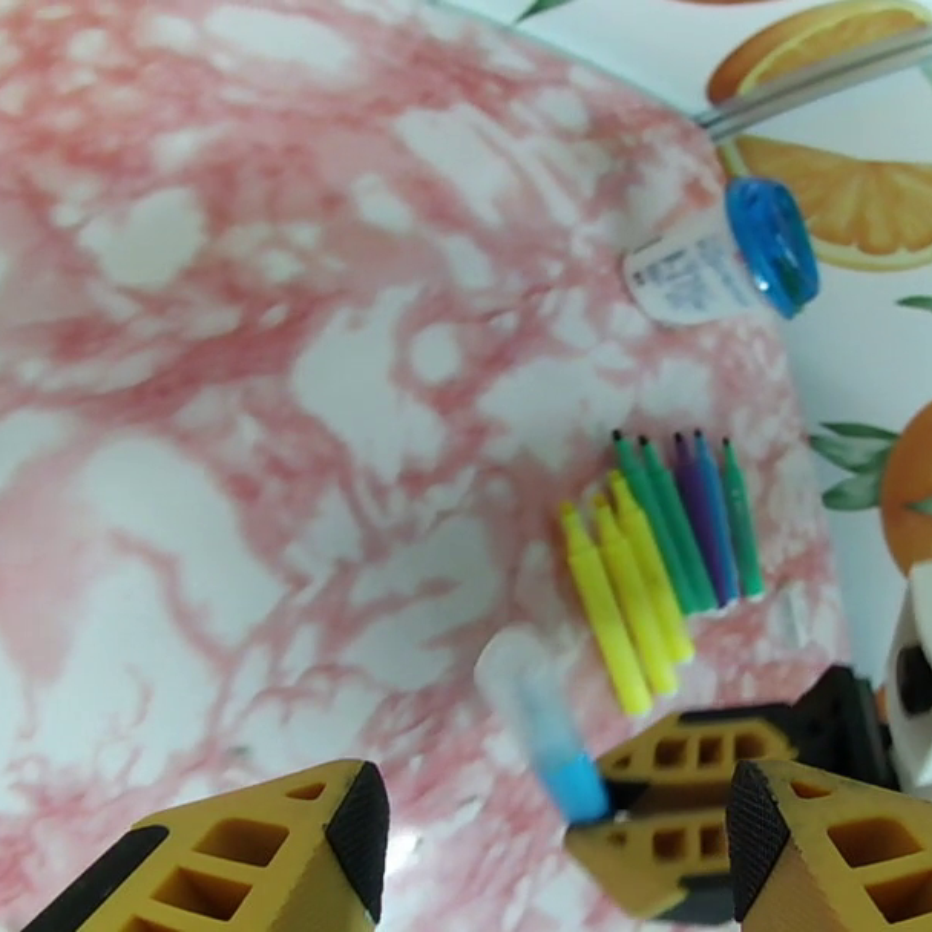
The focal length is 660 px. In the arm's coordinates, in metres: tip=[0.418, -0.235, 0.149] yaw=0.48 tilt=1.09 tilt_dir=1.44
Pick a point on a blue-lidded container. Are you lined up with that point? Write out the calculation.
Blue-lidded container: pixel (739, 256)
Spot straight below the gripper: (239, 720)
Error right in the picture ≈ 0.211 m
Error up in the picture ≈ 0.252 m
Picture right, in the arm's axes = (cos(yaw), sin(yaw)) = (cos(0.48), sin(0.48)) = (0.887, 0.462)
Picture up, in the arm's axes = (-sin(yaw), cos(yaw)) = (-0.462, 0.887)
Move = error right · picture right + error up · picture up = 0.211 · (0.887, 0.462) + 0.252 · (-0.462, 0.887) = (0.071, 0.321) m
Goal = tip + move = (0.418, -0.235) + (0.071, 0.321) = (0.489, 0.086) m
Distance to move = √(0.071² + 0.321²) = 0.329 m
Lined up (within 0.02 m)? 0.329 ≥ 0.02, so no
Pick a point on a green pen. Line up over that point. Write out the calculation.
Green pen: pixel (731, 474)
Spot straight below the gripper: (239, 720)
Error right in the picture ≈ 0.336 m
Error up in the picture ≈ 0.169 m
Picture right, in the arm's axes = (cos(yaw), sin(yaw)) = (cos(0.48), sin(0.48)) = (0.887, 0.462)
Picture up, in the arm's axes = (-sin(yaw), cos(yaw)) = (-0.462, 0.887)
Move = error right · picture right + error up · picture up = 0.336 · (0.887, 0.462) + 0.169 · (-0.462, 0.887) = (0.220, 0.305) m
Goal = tip + move = (0.418, -0.235) + (0.220, 0.305) = (0.638, 0.070) m
Distance to move = √(0.220² + 0.305²) = 0.376 m
Lined up already (within 0.02 m)? 0.376 ≥ 0.02, so no
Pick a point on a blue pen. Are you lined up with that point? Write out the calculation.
Blue pen: pixel (722, 567)
Spot straight below the gripper: (239, 720)
Error right in the picture ≈ 0.304 m
Error up in the picture ≈ 0.095 m
Picture right, in the arm's axes = (cos(yaw), sin(yaw)) = (cos(0.48), sin(0.48)) = (0.887, 0.462)
Picture up, in the arm's axes = (-sin(yaw), cos(yaw)) = (-0.462, 0.887)
Move = error right · picture right + error up · picture up = 0.304 · (0.887, 0.462) + 0.095 · (-0.462, 0.887) = (0.226, 0.225) m
Goal = tip + move = (0.418, -0.235) + (0.226, 0.225) = (0.644, -0.010) m
Distance to move = √(0.226² + 0.225²) = 0.319 m
Lined up (within 0.02 m)? 0.319 ≥ 0.02, so no
